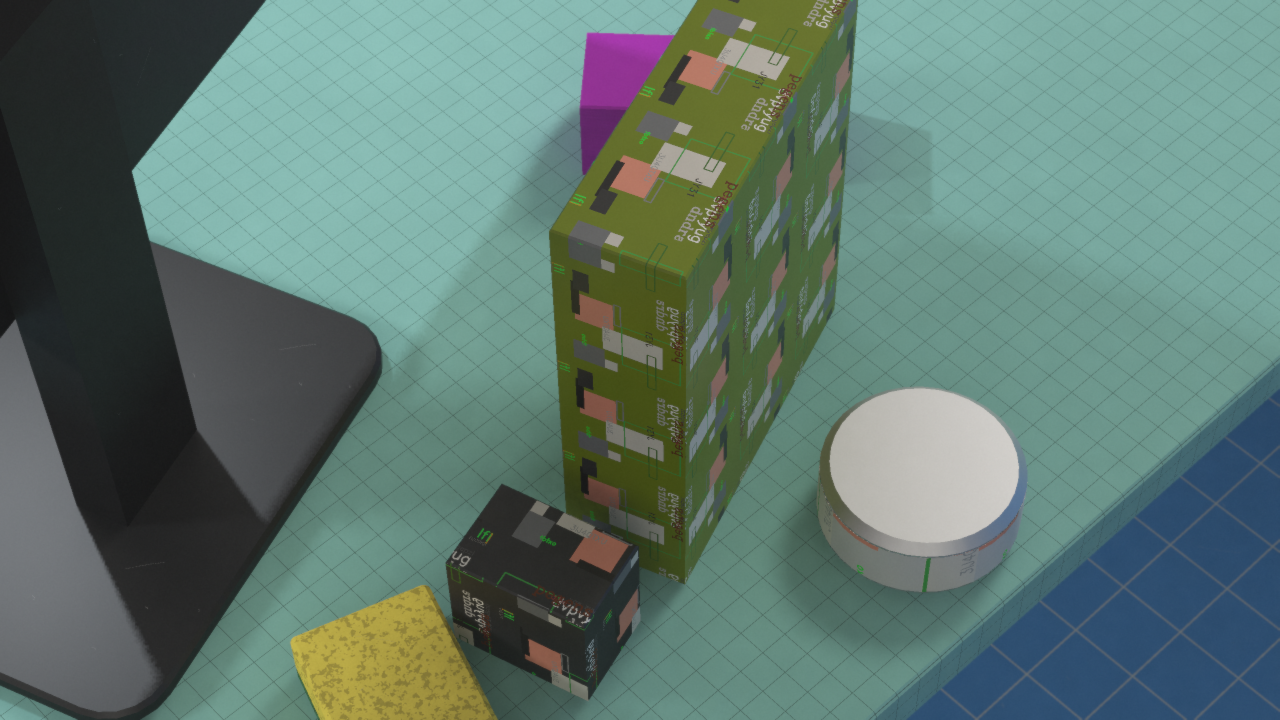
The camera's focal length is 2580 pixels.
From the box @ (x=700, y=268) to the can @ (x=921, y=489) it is 0.181 meters.
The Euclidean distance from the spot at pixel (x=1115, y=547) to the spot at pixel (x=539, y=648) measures 1.189 meters.
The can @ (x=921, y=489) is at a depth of 1.046 meters.
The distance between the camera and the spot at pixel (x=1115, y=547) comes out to 2.123 meters.
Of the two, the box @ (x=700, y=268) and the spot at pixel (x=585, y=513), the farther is the spot at pixel (x=585, y=513).
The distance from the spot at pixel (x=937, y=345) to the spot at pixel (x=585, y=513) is 0.187 meters.
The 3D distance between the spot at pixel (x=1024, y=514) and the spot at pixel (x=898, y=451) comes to 0.065 meters.
